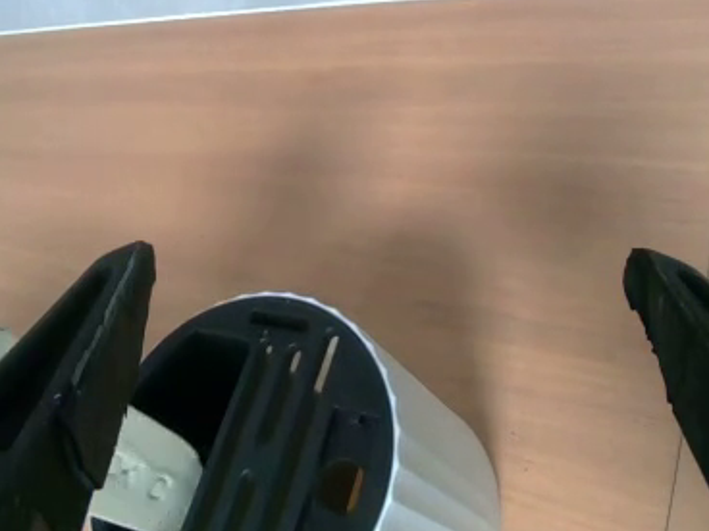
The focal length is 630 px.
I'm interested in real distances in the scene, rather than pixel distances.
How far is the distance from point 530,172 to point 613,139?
68 mm

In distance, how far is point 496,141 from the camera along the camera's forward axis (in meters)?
0.555

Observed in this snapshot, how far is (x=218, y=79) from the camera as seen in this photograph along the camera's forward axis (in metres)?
0.736

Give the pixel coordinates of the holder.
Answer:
(397, 501)

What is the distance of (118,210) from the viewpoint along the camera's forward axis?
2.331 ft

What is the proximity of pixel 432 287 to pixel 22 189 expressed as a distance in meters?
0.585

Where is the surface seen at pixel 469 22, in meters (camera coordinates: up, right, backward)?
(0.229, 0.107, -0.600)

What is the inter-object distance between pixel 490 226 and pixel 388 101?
7.27 inches

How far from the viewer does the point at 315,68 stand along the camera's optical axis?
2.213ft

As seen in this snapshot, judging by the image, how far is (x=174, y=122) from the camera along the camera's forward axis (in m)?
0.743

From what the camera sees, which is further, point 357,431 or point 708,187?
point 708,187

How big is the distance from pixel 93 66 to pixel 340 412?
0.752 m

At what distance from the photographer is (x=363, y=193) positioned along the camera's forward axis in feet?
1.919

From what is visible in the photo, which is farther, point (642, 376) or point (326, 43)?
point (326, 43)

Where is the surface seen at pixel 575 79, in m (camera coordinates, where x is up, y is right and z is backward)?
(0.157, 0.186, -0.540)

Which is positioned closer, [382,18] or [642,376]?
[642,376]

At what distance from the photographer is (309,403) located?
10.32 inches

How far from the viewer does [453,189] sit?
21.60 inches
